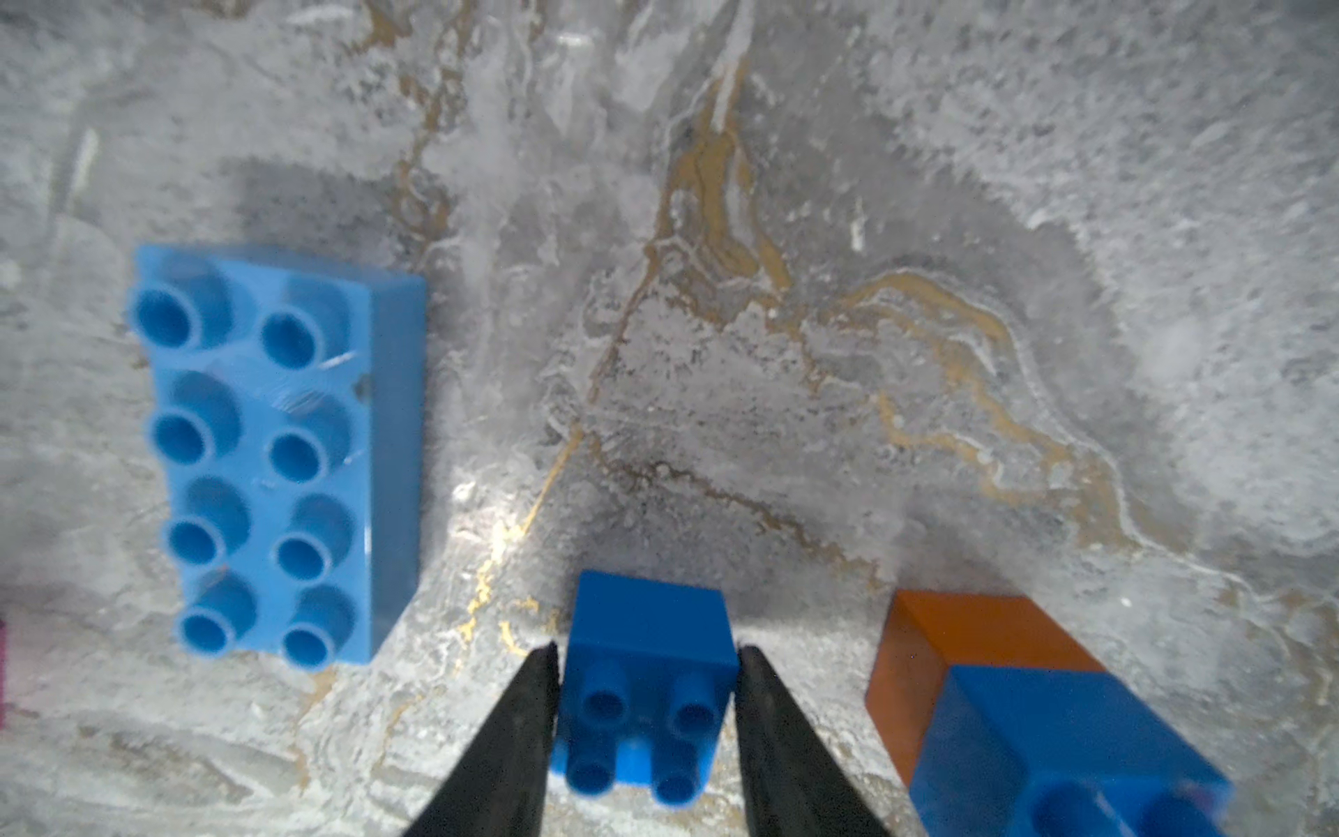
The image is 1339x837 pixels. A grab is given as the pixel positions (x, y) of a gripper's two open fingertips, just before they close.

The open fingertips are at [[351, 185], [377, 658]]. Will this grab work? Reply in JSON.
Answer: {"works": true}

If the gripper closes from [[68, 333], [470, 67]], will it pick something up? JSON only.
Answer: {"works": false, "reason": "slips"}

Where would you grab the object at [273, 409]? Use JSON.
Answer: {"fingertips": [[128, 474], [516, 499]]}

